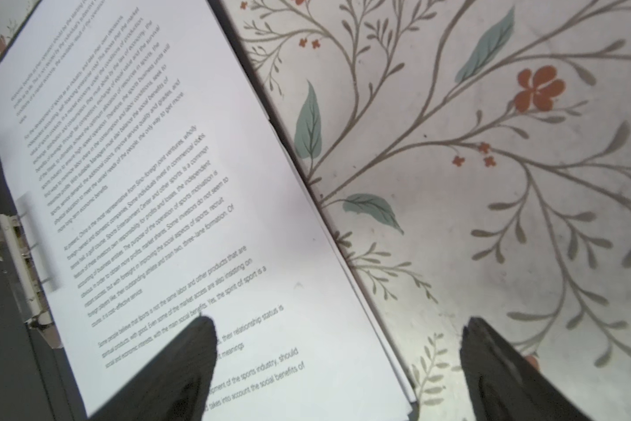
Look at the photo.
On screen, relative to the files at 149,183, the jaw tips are lower.
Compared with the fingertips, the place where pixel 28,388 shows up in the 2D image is lower.
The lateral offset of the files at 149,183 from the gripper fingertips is 107 mm to the left.
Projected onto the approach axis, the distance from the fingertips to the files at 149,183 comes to 86 mm.
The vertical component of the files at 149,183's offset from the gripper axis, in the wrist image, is 4 mm up.
